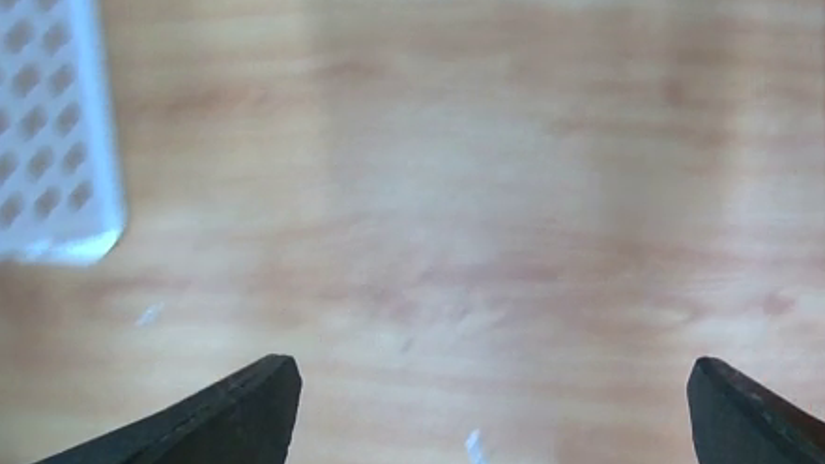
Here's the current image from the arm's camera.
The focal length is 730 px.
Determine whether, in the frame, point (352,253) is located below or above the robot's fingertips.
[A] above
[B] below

[A] above

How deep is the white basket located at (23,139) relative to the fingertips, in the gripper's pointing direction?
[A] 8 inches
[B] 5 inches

[B] 5 inches

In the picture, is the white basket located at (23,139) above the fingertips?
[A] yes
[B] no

[A] yes

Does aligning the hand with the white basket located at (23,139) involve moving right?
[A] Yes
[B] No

[B] No

